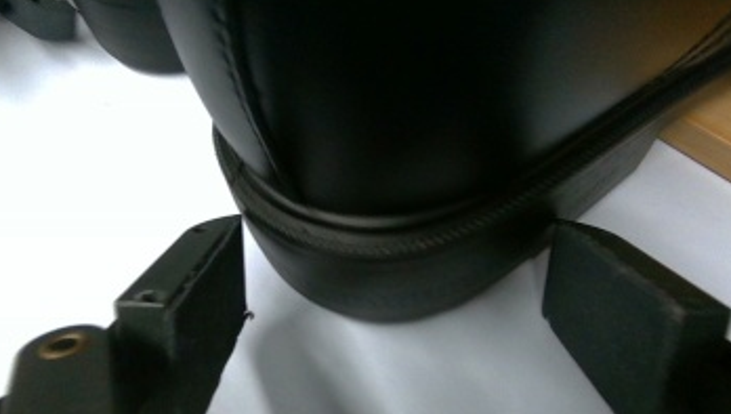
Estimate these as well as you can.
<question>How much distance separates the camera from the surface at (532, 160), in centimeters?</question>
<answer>That's 8 centimeters.</answer>
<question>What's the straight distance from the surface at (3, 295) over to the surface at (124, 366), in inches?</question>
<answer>4 inches</answer>
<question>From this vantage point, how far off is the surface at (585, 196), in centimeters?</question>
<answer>The camera is 9 centimeters from the surface at (585, 196).</answer>
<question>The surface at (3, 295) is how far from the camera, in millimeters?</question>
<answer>125 millimeters.</answer>
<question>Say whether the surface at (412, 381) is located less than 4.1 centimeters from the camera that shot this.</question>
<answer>no</answer>
